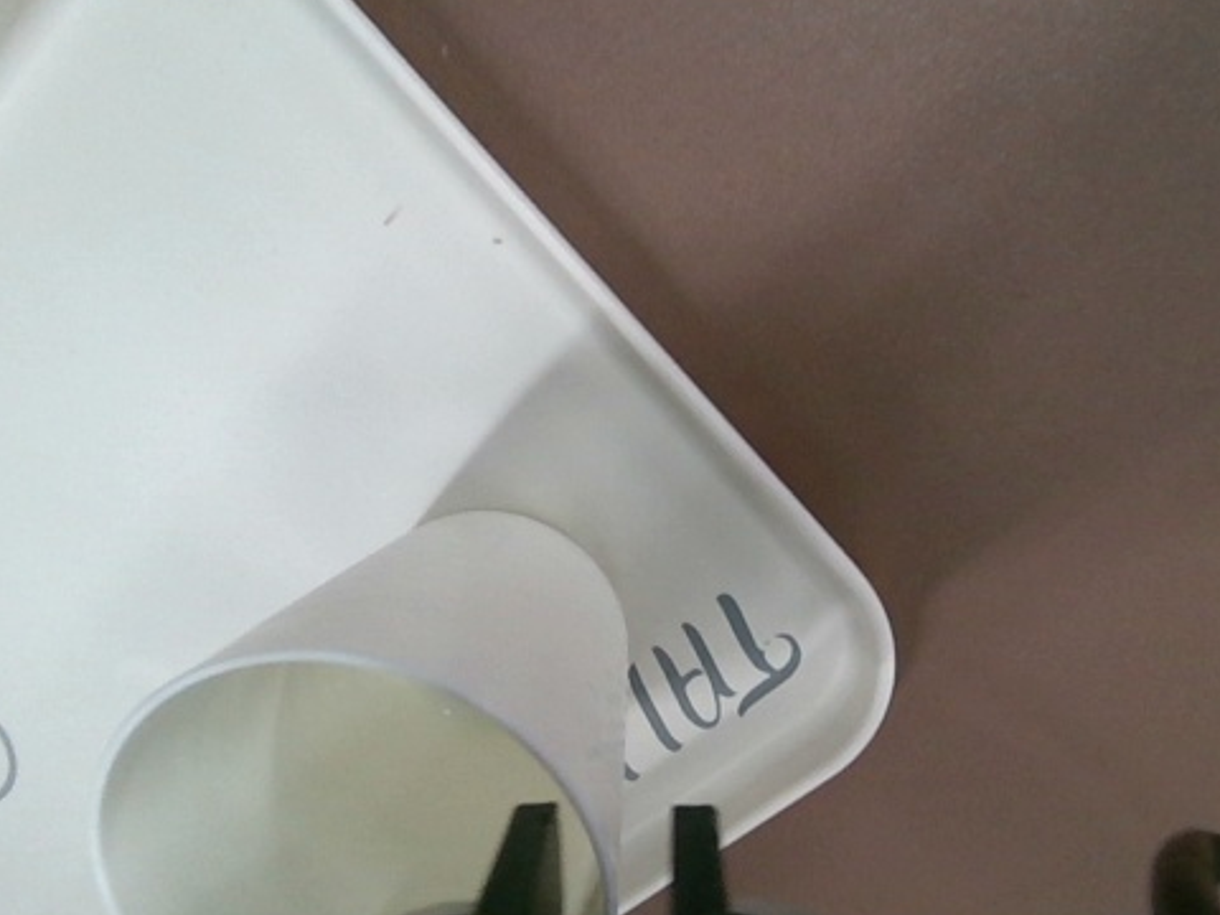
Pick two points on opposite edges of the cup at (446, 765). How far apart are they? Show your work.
True size ≈ 6.7 cm
Edges: (139, 715), (618, 793)
Size in pixels = √((618 − 139)² + (793 − 715)²) = 485 px
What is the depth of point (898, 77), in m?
0.175
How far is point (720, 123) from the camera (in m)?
0.181
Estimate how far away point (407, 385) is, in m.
0.199
